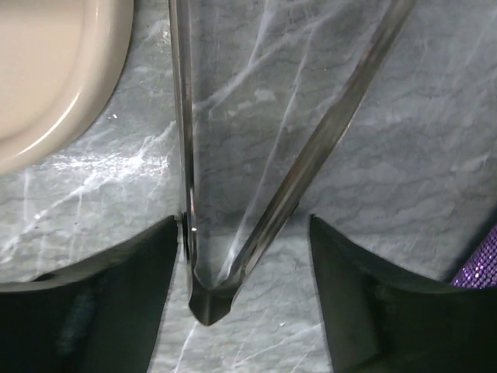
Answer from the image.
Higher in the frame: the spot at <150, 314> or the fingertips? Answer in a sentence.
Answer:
The fingertips are higher in the frame.
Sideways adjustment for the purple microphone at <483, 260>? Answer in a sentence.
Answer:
Seen from the wrist camera, the purple microphone at <483, 260> is offset from the fingertips by 118mm right.
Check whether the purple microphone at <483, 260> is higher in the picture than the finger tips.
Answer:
No.
